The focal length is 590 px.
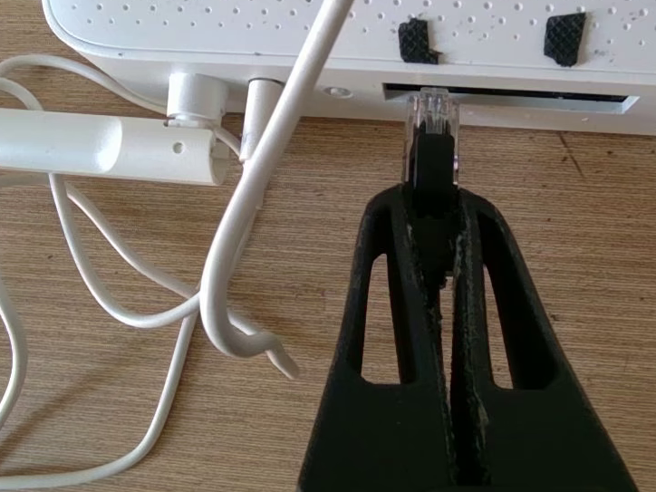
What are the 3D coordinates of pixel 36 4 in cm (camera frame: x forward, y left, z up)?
(20.2, 9.6, 8.0)

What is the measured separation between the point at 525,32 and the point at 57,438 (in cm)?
17.3

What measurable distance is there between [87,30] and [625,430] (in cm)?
16.8

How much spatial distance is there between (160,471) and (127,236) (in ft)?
0.232

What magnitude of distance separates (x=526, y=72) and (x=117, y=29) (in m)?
0.100

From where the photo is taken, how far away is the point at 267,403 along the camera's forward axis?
16.9 centimetres

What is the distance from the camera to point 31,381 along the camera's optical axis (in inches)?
7.38

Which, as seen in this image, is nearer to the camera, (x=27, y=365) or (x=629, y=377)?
(x=629, y=377)

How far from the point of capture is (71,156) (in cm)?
15.9

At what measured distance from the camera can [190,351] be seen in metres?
0.178

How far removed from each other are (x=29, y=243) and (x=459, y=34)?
14.7 centimetres

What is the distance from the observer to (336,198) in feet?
0.573

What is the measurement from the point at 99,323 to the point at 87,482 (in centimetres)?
4.6

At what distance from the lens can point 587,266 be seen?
150 mm

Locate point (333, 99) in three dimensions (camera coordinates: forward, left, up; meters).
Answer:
(0.161, -0.002, 0.040)

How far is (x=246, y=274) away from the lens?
0.576ft

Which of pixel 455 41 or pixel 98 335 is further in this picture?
pixel 98 335

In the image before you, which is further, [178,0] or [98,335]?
[98,335]

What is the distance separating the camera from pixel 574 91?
0.135m

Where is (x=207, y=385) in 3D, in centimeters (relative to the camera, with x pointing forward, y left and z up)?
(17.4, 3.4, -4.0)

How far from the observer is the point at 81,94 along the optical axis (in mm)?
195
